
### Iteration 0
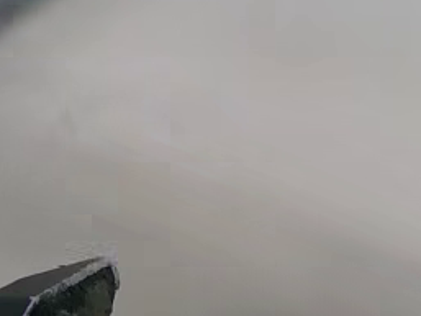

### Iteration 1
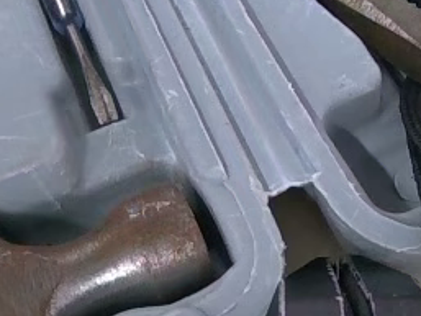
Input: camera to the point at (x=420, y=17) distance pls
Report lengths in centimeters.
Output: 11cm
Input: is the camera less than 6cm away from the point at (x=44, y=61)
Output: No
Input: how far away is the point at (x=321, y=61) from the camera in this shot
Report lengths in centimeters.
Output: 11cm
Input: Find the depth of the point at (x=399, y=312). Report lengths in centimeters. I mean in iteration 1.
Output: 8cm
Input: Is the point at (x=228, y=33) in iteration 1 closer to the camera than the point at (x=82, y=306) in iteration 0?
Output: No
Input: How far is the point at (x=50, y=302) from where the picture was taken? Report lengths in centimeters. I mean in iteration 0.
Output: 8cm
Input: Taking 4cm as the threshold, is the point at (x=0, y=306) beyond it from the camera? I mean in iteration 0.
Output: Yes
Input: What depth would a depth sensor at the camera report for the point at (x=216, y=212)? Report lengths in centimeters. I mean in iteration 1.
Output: 10cm
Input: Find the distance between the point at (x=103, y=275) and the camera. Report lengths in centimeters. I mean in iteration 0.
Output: 10cm
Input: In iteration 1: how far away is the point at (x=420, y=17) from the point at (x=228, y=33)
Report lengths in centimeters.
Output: 3cm
